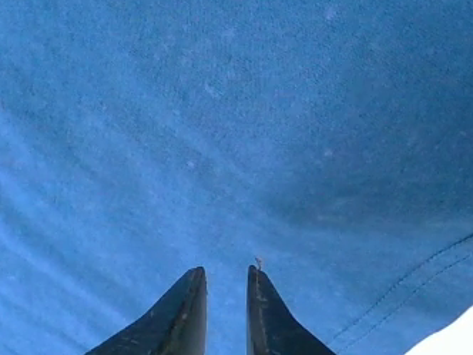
Quick sanity check: is the blue cloth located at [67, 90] closer than 4 cm to the end effector tips?
No
